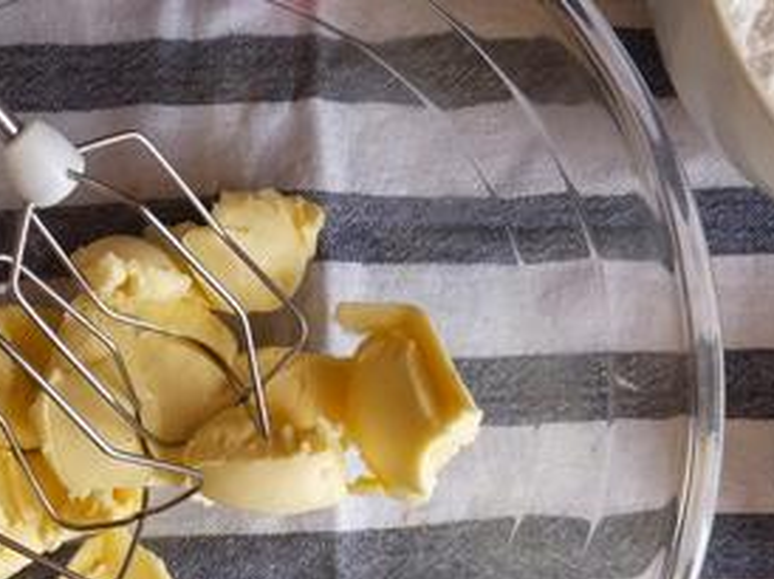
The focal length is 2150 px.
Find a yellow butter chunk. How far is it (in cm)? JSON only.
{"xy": [405, 399], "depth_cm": 50.4}
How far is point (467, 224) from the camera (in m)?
0.581
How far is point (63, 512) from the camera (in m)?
0.533
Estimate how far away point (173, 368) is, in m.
0.531
